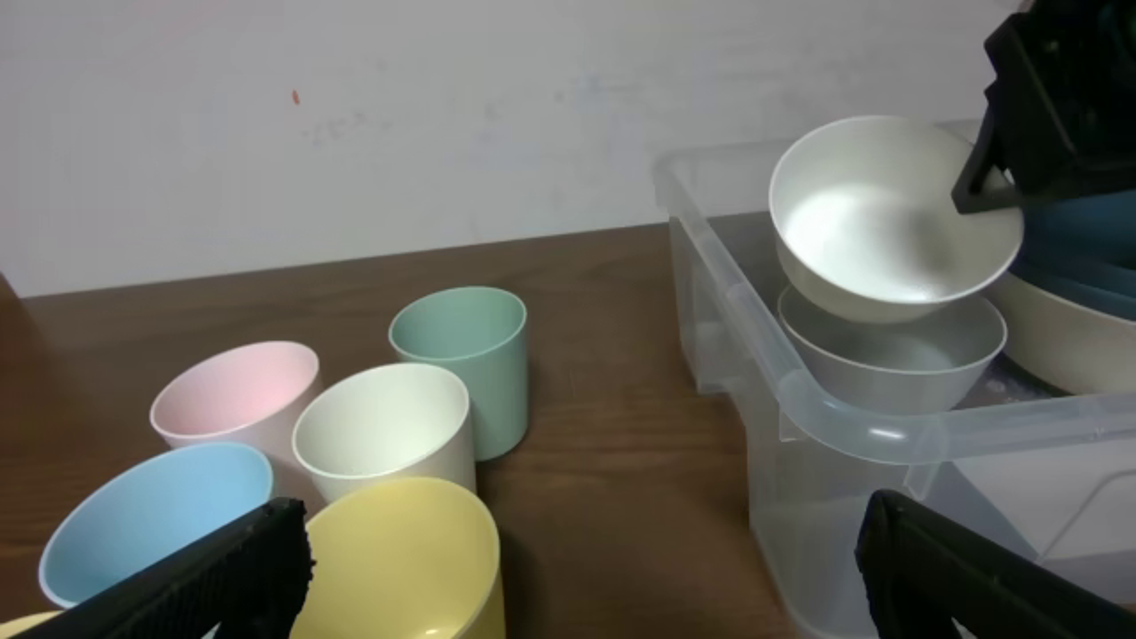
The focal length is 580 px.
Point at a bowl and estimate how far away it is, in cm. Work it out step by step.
Location: (884, 256)
Edges: (849, 119), (932, 310)
Span in pixels = sqrt((932 - 849)^2 + (310 - 119)^2) = 208 px
Actual span: about 10.7 cm
Depth = focal length * actual span / span in pixels = 580 * 10.7 / 208 = 29.8 cm
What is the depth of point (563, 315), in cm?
47.1
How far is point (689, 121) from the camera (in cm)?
55.0
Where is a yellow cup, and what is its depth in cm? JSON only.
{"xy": [403, 538], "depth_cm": 22.6}
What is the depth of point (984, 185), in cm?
26.6
